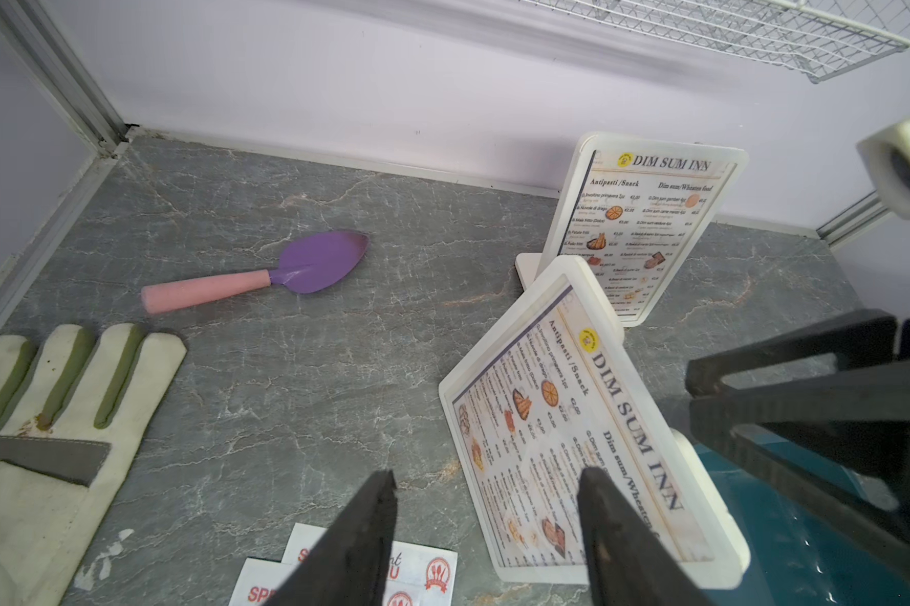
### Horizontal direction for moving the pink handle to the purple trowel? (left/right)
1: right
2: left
1

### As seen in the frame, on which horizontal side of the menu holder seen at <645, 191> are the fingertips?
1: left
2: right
1

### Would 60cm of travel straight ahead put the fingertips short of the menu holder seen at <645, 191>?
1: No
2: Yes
1

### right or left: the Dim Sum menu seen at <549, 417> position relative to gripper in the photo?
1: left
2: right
2

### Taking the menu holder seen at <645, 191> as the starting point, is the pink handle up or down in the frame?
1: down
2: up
1

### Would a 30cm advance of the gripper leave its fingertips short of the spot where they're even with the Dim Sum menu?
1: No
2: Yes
1

